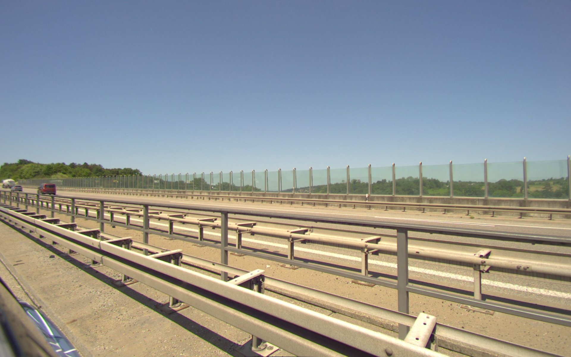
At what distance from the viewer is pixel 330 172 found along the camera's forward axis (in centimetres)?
2701

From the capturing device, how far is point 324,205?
1066 inches

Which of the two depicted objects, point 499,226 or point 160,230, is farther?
point 499,226

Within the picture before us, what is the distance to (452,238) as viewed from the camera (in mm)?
9705

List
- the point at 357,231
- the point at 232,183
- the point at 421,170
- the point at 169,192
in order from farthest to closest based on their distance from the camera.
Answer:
the point at 169,192
the point at 232,183
the point at 421,170
the point at 357,231

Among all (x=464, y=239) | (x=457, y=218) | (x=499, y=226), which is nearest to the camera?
(x=464, y=239)

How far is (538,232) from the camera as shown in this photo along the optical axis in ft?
38.1

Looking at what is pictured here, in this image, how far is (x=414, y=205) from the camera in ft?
68.3

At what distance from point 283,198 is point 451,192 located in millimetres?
15189

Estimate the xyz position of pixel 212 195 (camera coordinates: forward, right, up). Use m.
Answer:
(38.43, -8.89, -2.22)

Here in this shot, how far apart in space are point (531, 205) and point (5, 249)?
936 inches

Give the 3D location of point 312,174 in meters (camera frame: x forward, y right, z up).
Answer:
(28.28, 2.99, 0.30)

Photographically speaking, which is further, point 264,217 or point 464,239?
point 264,217

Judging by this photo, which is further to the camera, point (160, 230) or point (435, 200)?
point (435, 200)

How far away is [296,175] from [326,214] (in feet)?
31.0

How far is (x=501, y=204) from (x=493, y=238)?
11.3 meters

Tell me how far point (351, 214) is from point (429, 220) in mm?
5804

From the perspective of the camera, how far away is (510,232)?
11565 mm

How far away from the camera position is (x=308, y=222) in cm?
1398

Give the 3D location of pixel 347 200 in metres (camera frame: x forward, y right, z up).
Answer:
(25.59, 5.70, -1.91)

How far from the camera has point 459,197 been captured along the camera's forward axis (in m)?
20.3

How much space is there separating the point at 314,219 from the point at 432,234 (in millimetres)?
6640

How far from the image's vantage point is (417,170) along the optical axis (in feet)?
72.7
